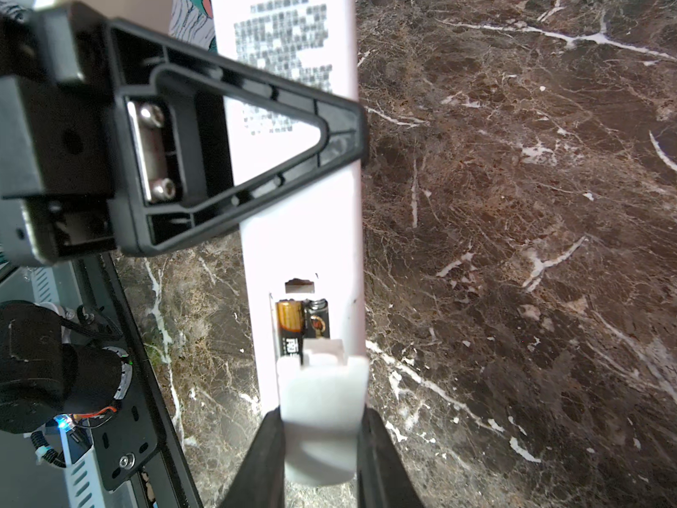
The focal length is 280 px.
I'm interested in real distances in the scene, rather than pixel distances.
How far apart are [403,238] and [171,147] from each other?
249mm

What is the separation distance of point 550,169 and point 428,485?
298mm

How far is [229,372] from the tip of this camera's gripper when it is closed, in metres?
0.237

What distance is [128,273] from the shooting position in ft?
1.239

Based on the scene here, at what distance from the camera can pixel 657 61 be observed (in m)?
0.326

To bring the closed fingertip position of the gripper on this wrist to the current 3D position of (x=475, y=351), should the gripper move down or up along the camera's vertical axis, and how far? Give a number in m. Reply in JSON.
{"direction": "down", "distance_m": 0.026}

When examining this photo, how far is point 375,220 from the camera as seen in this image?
0.326 metres

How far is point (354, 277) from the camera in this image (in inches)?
4.26

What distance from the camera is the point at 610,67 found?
336 mm

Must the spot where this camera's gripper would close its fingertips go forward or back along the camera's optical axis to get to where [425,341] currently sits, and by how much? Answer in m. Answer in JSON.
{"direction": "forward", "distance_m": 0.174}

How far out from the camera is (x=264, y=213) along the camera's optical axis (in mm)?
106

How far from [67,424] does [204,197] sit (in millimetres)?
385

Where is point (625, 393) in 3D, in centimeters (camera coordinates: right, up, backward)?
(21.2, -9.7, -22.5)

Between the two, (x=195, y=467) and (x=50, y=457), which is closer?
(x=195, y=467)

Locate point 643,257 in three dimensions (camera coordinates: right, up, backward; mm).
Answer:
(254, -3, -259)

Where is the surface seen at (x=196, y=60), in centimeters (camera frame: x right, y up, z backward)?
(-4.4, 5.6, -8.7)

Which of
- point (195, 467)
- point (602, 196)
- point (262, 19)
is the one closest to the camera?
point (262, 19)

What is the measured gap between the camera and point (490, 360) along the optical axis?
25.0 cm

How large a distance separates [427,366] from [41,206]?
267 millimetres

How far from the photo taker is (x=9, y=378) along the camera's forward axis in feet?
0.637

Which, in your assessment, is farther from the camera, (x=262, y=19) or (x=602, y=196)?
(x=602, y=196)

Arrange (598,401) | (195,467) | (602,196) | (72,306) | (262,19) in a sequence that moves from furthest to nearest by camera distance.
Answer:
(72,306), (602,196), (195,467), (598,401), (262,19)

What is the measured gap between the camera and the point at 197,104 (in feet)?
0.335

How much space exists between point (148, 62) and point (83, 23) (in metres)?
0.016

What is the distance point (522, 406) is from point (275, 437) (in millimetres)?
237

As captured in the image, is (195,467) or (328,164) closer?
(328,164)

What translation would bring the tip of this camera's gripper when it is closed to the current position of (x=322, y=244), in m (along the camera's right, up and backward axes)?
(0.002, 0.056, -0.014)
